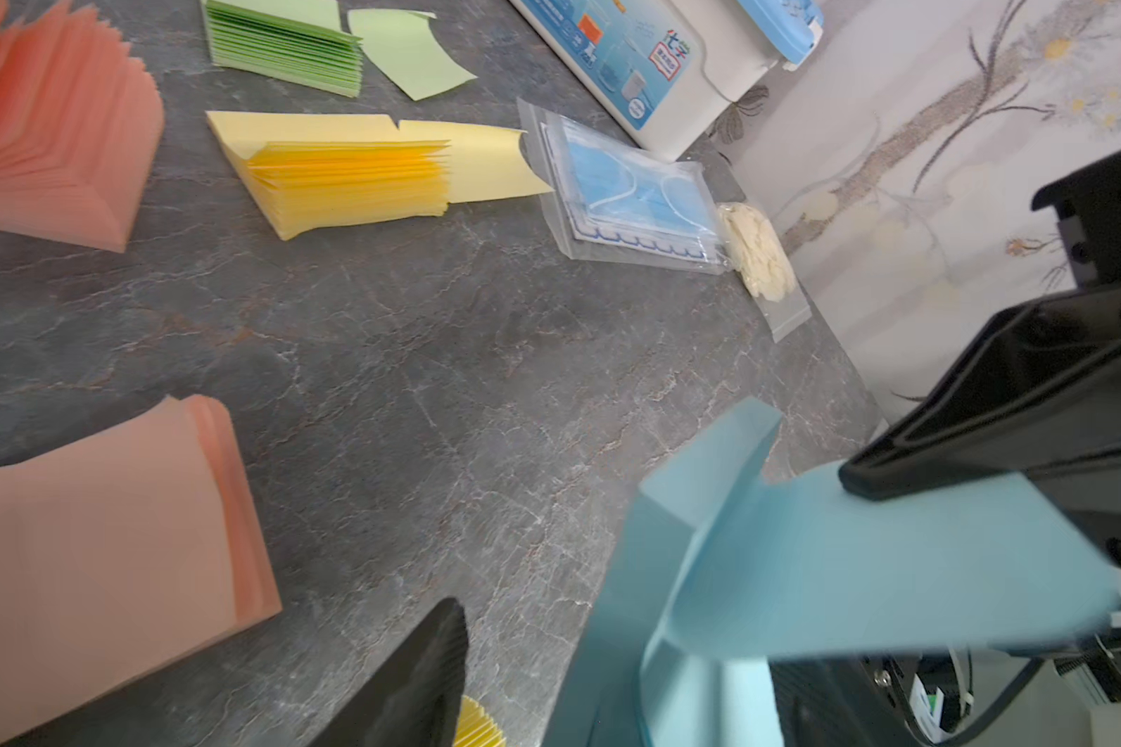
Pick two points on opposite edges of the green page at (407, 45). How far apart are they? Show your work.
Physical size ≈ 7.6 cm
Edge pixels: (381, 9), (440, 92)
Apparent size = √((440 - 381)² + (92 - 9)²) = 102 px
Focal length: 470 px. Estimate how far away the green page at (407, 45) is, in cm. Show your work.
Depth = focal length · physical size / apparent size = 470 · 7.6 / 102 = 35.0 cm
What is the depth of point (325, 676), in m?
0.184
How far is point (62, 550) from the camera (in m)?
0.148
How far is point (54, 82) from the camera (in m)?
0.174
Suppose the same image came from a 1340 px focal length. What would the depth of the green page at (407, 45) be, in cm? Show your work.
Depth = focal length · physical size / apparent size = 1340 · 7.6 / 102 = 99.8 cm
